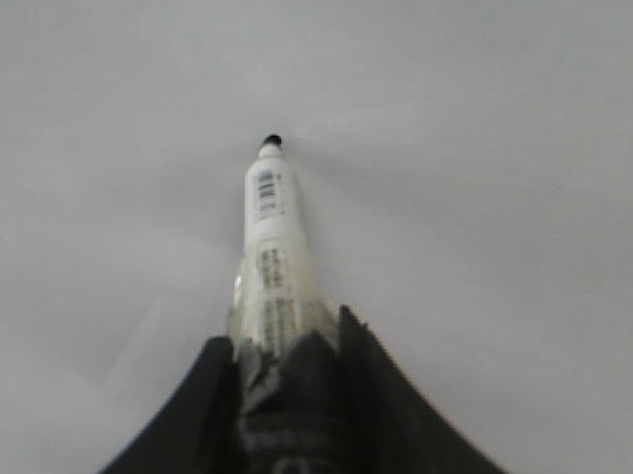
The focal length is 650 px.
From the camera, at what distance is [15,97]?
0.22 m

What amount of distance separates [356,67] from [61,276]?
0.14 metres

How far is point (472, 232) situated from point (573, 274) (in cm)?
3.0

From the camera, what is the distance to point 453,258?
19.7cm

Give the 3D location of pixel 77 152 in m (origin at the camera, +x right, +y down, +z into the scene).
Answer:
(-0.082, -0.029, 0.220)

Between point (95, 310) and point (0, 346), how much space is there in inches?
1.99

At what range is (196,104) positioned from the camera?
0.21 m

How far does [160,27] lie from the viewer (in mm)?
204

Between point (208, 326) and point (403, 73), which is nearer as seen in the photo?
point (403, 73)

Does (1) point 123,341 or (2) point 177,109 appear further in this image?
(1) point 123,341

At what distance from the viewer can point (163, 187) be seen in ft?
0.71

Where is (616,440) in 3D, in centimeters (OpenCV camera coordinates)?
(8.8, 6.0, 20.4)

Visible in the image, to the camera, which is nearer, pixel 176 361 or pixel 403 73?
pixel 403 73

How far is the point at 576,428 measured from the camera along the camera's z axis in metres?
0.21

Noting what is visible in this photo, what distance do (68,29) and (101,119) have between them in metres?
0.03

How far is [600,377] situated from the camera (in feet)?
0.65

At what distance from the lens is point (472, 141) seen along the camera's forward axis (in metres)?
0.19

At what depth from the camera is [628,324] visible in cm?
19.1

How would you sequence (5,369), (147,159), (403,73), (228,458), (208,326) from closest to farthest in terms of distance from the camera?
(228,458) < (403,73) < (147,159) < (208,326) < (5,369)

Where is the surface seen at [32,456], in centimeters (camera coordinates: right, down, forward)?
(-11.5, 8.9, 26.7)

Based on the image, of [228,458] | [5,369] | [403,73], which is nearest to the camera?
[228,458]

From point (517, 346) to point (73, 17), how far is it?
0.17 m

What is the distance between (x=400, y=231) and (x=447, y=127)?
0.110ft
